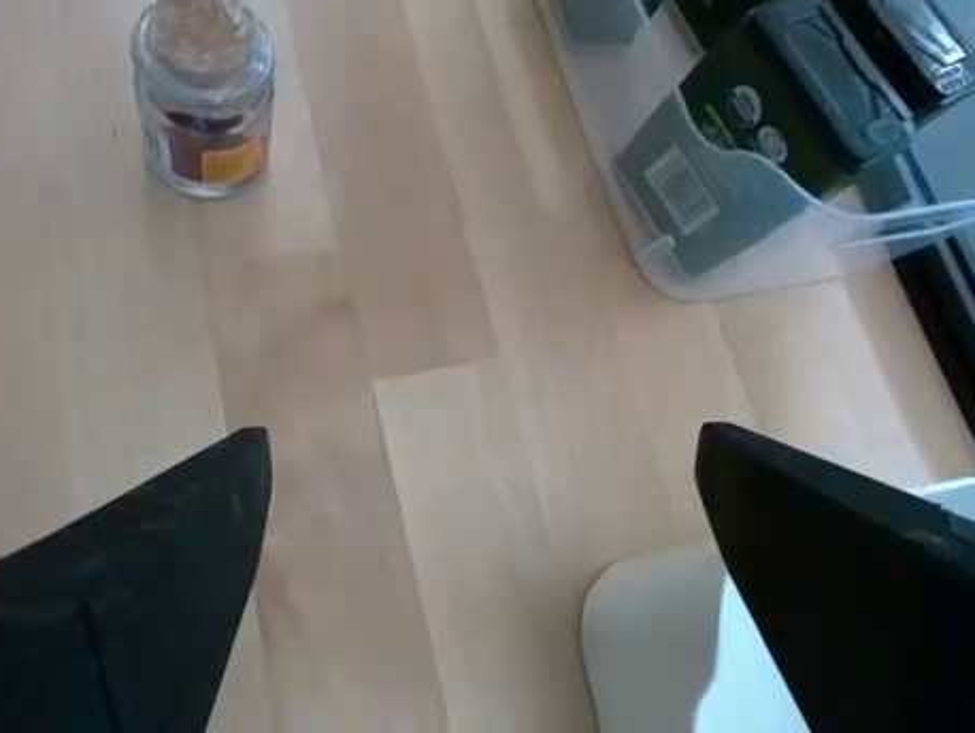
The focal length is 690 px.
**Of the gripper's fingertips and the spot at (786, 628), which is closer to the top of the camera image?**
the gripper's fingertips

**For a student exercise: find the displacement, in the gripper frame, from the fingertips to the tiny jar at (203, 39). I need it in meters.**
left: 0.068, up: 0.069 and forward: 0.109

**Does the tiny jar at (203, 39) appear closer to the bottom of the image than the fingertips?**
no

